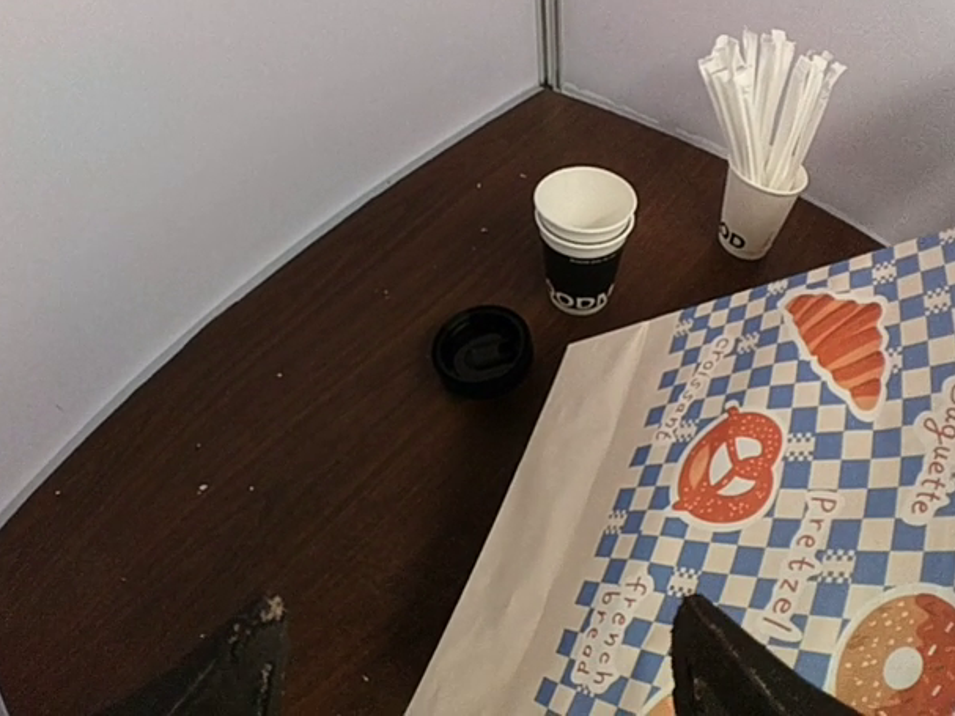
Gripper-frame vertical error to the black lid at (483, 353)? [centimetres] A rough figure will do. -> 11 centimetres down.
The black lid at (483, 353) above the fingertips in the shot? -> Yes.
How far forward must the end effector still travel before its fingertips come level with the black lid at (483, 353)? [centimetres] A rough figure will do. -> Approx. 38 centimetres.
